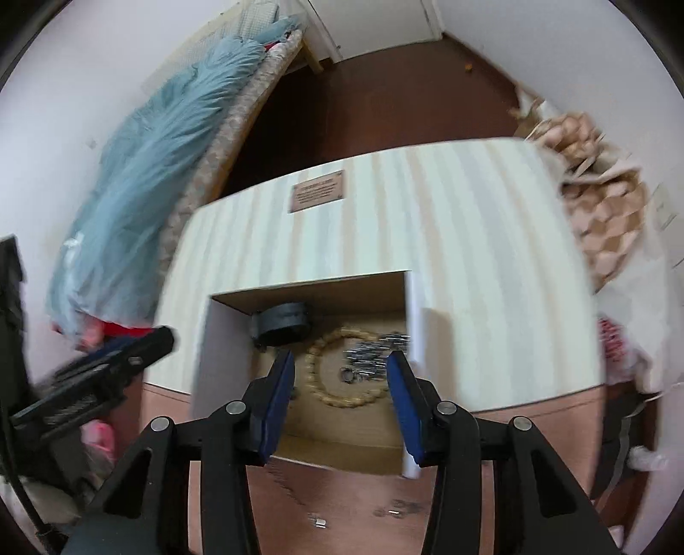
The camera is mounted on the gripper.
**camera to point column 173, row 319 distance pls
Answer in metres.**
0.344 meters

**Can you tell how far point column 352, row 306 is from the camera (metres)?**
0.210 meters

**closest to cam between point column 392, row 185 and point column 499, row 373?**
point column 499, row 373

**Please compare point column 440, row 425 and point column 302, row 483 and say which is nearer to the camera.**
point column 440, row 425

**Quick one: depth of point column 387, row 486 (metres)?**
0.166 meters

